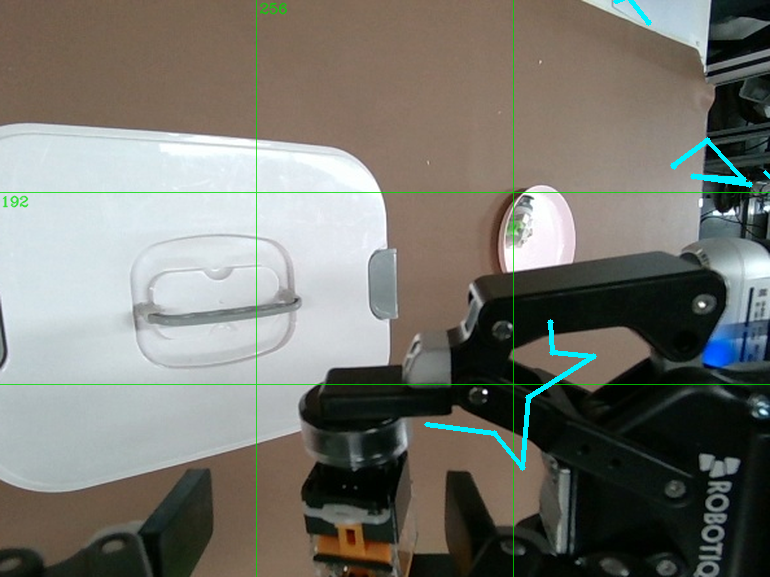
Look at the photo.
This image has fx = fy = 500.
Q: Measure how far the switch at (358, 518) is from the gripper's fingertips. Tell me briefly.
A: Around 2.1 cm, I'd say.
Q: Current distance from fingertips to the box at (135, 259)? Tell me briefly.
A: approx 24.7 cm
